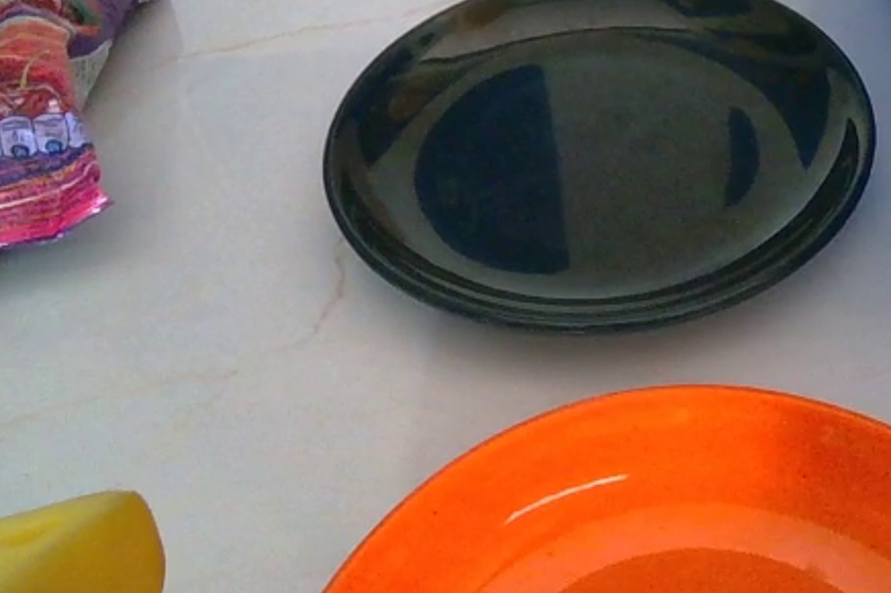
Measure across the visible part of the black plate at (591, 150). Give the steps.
True span ≈ 14.4 cm
Opposite edges: (326, 166), (873, 134)
Span in the image = √((873 - 326)² + (166 - 134)²) = 548 px
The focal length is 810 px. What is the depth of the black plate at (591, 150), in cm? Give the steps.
Distance = focal length × true span / span in the image = 810 × 14.4 / 548 = 21.3 cm
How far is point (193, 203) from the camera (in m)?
0.244
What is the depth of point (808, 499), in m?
0.150
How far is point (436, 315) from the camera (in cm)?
20.4
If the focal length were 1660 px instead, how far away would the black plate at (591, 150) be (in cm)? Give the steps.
Distance = focal length × true span / span in the image = 1660 × 14.4 / 548 = 43.6 cm
